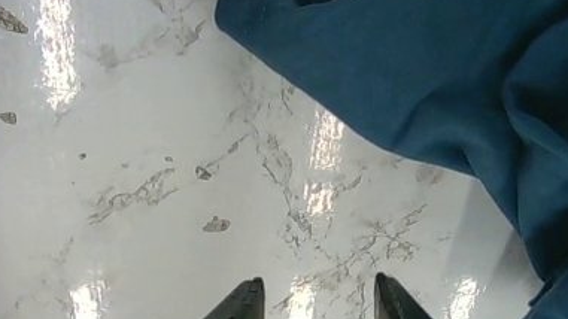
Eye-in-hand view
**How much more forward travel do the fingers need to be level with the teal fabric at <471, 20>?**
9.7 centimetres

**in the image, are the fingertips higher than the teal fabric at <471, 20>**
no

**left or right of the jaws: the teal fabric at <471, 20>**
right

